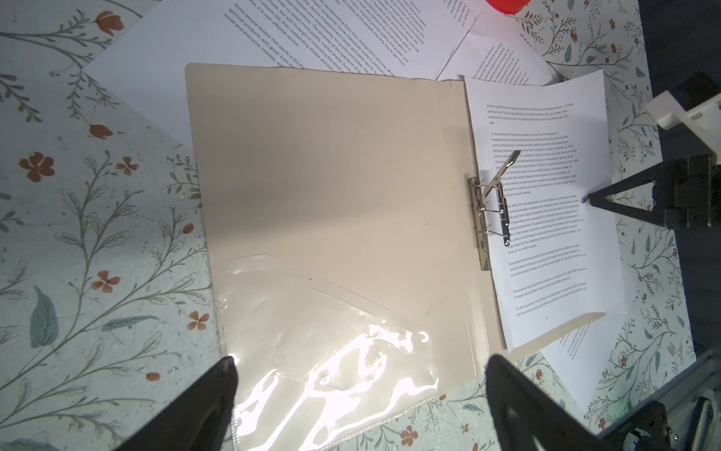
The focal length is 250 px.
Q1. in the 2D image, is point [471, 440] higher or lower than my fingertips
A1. In the 2D image, point [471, 440] appears lower than the fingertips.

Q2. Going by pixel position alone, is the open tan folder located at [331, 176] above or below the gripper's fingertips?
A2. In the picture, the open tan folder located at [331, 176] is above the gripper's fingertips.

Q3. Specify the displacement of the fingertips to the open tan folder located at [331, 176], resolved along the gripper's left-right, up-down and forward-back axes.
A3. 24 millimeters left, 22 millimeters up and 164 millimeters forward to reach the open tan folder.

